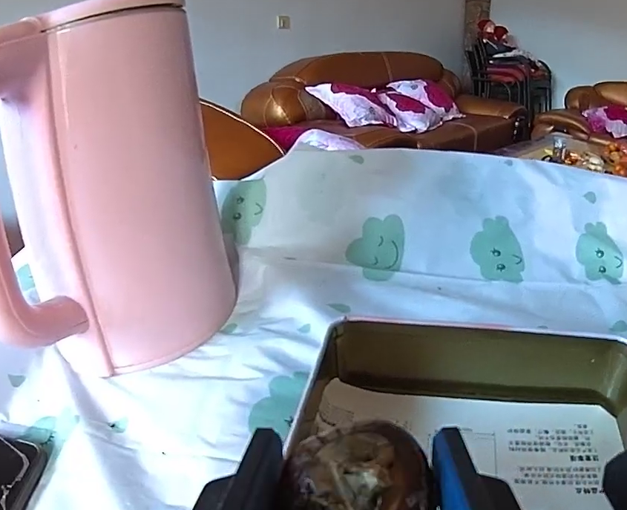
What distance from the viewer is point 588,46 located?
335.5cm

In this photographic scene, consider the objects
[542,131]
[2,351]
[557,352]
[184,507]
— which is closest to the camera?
[184,507]

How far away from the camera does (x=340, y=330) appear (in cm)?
21.0

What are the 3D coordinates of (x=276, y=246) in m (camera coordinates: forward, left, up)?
(0.359, 0.029, 0.007)

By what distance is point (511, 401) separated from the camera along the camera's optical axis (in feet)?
0.67

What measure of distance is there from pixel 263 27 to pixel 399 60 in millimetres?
1110

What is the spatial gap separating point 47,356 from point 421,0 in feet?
13.50

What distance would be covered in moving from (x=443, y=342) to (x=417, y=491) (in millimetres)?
123

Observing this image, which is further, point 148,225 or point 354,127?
point 354,127

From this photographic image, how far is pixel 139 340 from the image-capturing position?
0.25 meters

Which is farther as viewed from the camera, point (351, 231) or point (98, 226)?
point (351, 231)

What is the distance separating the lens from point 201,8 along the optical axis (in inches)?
88.25

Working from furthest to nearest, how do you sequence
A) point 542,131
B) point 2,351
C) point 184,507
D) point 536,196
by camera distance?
1. point 542,131
2. point 536,196
3. point 2,351
4. point 184,507

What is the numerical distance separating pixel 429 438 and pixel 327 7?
3.22 m

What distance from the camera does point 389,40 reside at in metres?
3.34

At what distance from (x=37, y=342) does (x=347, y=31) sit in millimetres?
3316

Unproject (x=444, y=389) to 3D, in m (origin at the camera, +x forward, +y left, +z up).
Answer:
(0.215, -0.066, -0.067)

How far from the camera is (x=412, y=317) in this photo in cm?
27.7

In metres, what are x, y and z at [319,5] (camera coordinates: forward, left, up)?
(2.800, -0.002, 1.732)

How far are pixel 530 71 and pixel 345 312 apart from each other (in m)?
4.07

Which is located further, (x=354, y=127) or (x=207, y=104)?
(x=354, y=127)

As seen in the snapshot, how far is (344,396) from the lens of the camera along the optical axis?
21.8 cm

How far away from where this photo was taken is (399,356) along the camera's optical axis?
0.21 m
